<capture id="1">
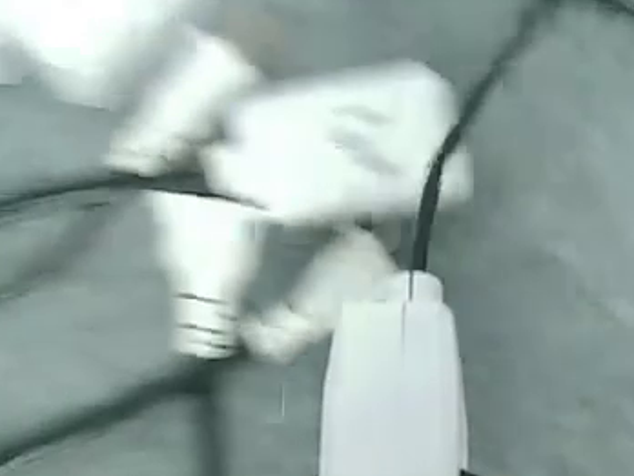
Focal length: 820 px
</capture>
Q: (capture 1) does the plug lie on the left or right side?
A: Left.
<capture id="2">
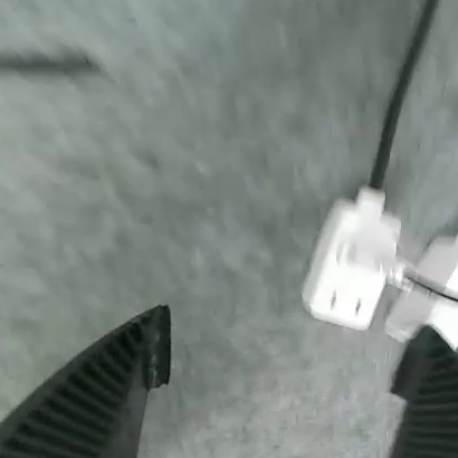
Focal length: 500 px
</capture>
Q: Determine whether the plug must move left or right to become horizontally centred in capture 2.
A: Left.
